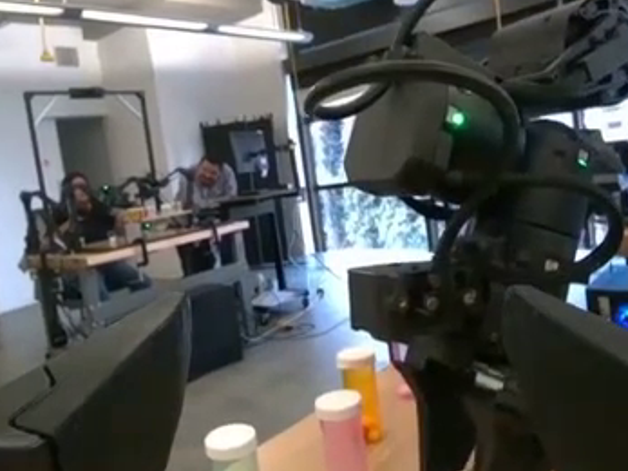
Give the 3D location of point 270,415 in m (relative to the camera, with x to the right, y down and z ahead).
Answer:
(-0.205, 0.835, 2.749)

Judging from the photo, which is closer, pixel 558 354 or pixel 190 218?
pixel 558 354

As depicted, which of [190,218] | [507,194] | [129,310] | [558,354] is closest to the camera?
[558,354]

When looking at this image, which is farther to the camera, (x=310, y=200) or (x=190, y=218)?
(x=310, y=200)

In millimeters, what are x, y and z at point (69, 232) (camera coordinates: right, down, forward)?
(-1448, -17, 3411)

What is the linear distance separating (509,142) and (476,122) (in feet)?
0.061

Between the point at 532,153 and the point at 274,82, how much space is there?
5272mm

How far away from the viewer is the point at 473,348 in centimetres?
29.8

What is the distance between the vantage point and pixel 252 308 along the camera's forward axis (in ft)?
13.090

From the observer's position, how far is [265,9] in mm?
5191

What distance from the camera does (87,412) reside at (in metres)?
0.066

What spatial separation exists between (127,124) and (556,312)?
5239mm

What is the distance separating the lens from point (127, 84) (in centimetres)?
505.3

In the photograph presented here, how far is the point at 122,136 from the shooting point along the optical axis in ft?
16.269

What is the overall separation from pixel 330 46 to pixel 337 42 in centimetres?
7.2

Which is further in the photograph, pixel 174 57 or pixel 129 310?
pixel 174 57

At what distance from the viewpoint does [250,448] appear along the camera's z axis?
0.303m

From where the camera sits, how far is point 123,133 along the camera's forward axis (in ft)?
16.279

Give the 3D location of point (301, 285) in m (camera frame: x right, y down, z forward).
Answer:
(-0.109, 0.399, 4.783)

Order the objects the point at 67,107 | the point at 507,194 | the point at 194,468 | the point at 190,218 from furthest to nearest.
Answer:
1. the point at 67,107
2. the point at 190,218
3. the point at 194,468
4. the point at 507,194

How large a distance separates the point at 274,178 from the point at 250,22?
1.546 meters

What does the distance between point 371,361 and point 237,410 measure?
2567 mm

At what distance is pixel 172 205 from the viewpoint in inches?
151.53
